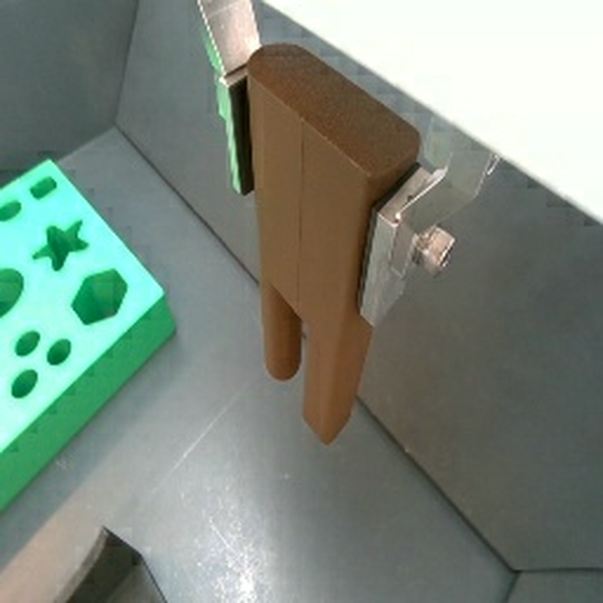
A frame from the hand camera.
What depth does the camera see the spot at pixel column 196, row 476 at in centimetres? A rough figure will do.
Approx. 33 centimetres
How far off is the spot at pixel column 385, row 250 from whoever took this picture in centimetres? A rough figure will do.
Approx. 11 centimetres
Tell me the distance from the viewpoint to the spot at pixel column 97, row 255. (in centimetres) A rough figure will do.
Approx. 37 centimetres
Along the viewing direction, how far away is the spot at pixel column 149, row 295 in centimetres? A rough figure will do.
Approx. 35 centimetres
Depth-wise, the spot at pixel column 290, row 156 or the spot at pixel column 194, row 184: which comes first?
The spot at pixel column 290, row 156
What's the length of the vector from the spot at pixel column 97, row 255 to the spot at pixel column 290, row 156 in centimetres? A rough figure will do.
Approx. 32 centimetres
